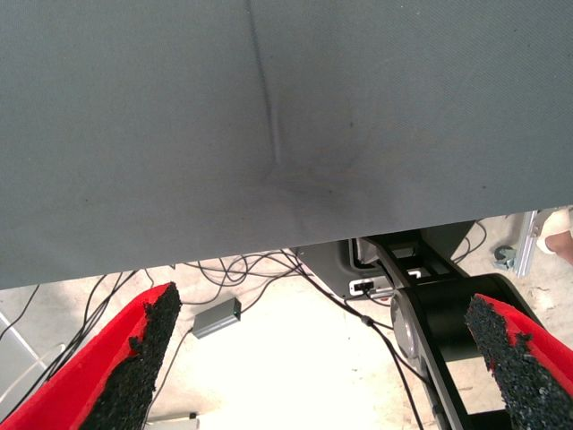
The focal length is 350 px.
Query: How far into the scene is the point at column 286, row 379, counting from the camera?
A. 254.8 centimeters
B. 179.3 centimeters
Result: B
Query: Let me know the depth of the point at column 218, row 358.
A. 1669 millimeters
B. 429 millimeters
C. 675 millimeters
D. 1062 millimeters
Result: A
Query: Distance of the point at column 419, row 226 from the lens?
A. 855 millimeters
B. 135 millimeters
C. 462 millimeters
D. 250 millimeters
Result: D
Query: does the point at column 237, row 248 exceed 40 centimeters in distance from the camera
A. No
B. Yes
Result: A
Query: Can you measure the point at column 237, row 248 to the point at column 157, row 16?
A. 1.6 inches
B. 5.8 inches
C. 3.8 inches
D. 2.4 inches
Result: B
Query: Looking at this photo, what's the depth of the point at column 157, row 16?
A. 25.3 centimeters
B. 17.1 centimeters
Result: B
